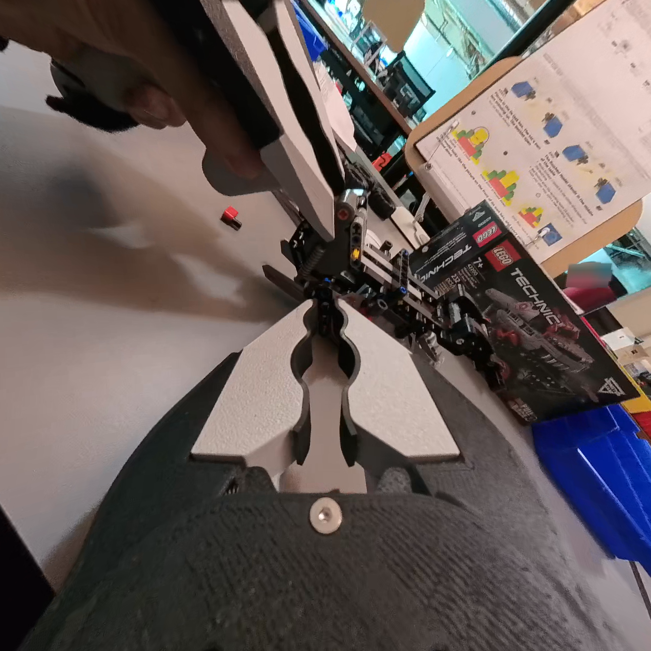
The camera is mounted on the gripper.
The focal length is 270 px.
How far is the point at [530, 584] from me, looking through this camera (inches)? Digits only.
1.7
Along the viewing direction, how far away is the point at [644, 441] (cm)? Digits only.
51.5
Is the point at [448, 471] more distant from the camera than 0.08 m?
no
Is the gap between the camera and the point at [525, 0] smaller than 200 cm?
no
